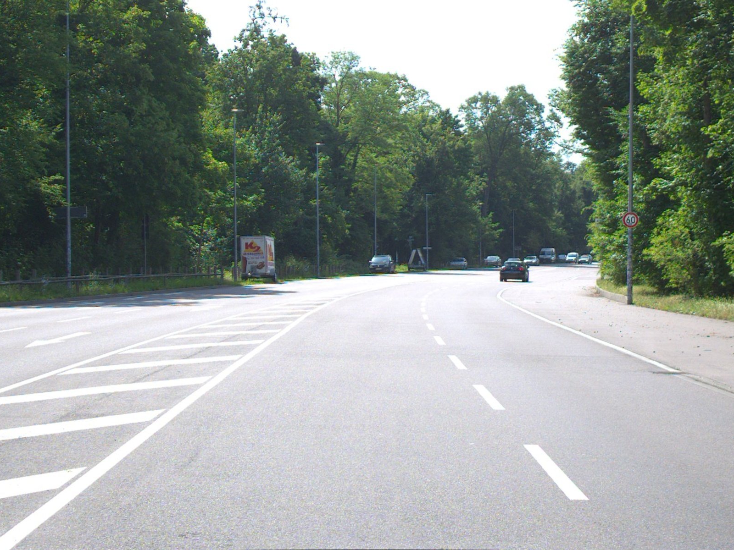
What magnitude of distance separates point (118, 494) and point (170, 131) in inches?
2349

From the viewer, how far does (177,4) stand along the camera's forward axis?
237ft

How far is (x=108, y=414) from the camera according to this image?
47.8 feet

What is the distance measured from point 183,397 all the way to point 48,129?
46.4 meters

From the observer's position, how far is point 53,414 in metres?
14.6

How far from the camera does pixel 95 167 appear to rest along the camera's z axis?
230ft

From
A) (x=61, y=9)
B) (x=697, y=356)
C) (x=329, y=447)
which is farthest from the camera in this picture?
(x=61, y=9)

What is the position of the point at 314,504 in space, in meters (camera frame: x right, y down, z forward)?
(-0.32, 1.40, 9.65)

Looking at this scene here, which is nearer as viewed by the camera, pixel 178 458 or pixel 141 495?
pixel 141 495

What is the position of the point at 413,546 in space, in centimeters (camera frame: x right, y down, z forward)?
(25, 143, 832)

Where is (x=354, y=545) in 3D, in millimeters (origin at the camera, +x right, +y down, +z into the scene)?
(-65, 1415, 8280)

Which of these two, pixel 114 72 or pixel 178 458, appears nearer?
pixel 178 458

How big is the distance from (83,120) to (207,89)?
438 inches

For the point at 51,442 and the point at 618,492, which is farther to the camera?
the point at 51,442

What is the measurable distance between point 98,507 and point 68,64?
54873mm

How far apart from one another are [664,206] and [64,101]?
2623 cm

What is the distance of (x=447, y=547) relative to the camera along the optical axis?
27.4 ft

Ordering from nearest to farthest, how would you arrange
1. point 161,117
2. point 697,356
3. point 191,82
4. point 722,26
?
point 697,356, point 722,26, point 161,117, point 191,82

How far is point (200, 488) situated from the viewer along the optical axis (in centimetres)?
1021

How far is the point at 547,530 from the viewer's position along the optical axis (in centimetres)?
891

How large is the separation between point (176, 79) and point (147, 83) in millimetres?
2171

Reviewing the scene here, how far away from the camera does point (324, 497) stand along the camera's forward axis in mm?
9948

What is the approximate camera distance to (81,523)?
880 cm
